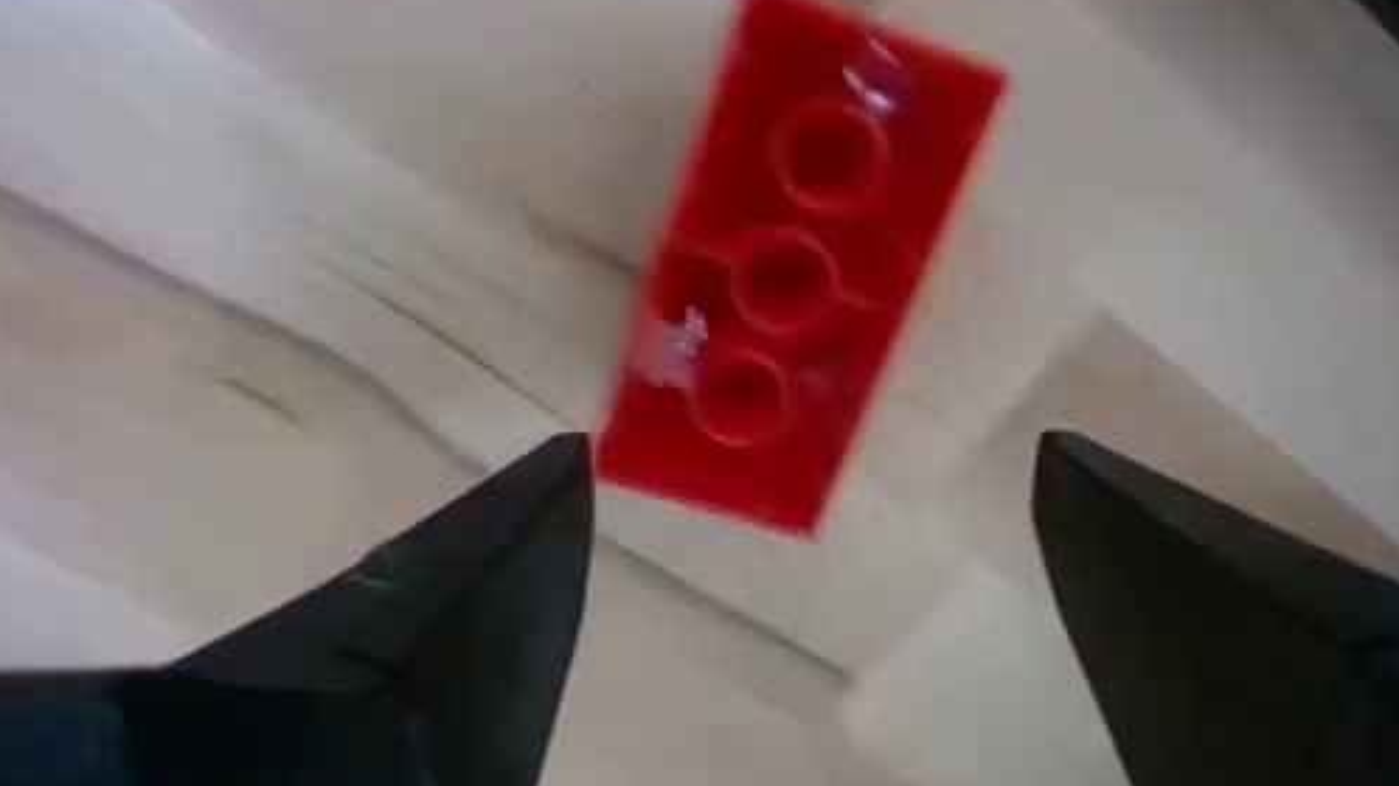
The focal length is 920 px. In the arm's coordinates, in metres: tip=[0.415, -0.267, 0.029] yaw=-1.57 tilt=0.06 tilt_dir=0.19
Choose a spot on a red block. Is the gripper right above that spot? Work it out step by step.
Red block: at (849, 110)
Spot straight below the gripper: (829, 447)
Offset right in the picture ~ 0.001 m
Offset up in the picture ~ 0.043 m
Picture right, in the arm's axes = (cos(yaw), sin(yaw)) = (cos(-1.57), sin(-1.57)) = (0.001, -1.000)
Picture up, in the arm's axes = (-sin(yaw), cos(yaw)) = (1.000, 0.001)
Move = offset right * picture right + offset up * picture up = 0.001 * (0.001, -1.000) + 0.043 * (1.000, 0.001) = (0.043, -0.001) m
Goal = tip + move = (0.415, -0.267) + (0.043, -0.001) = (0.458, -0.268) m
Length of the move = sqrt(0.043**2 + (-0.001)**2) = 0.043 m
Lined up (within 0.02 m)? 0.043 >= 0.02, so no
